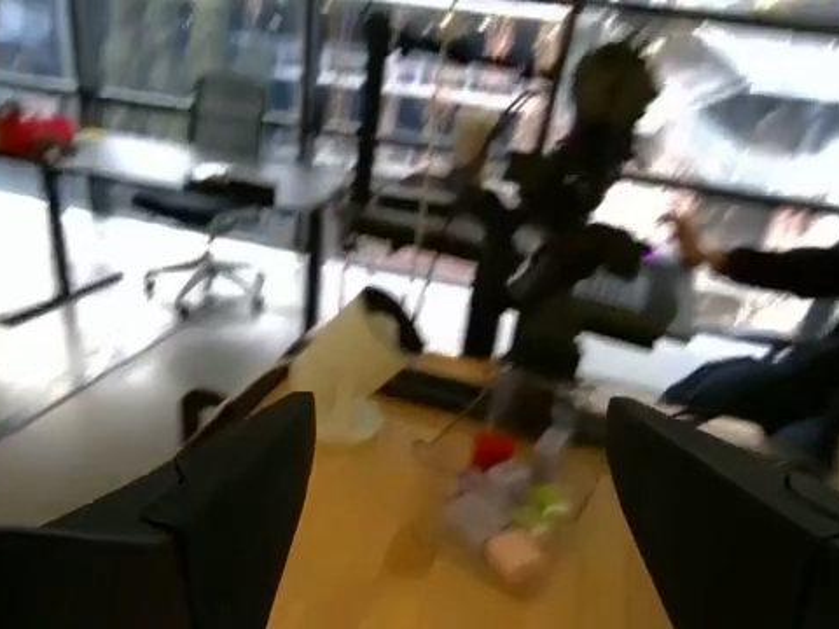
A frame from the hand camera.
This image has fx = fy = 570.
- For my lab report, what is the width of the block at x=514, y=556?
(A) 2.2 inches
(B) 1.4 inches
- (A) 2.2 inches
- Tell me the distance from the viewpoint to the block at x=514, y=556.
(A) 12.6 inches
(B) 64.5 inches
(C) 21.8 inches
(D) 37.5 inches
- (C) 21.8 inches
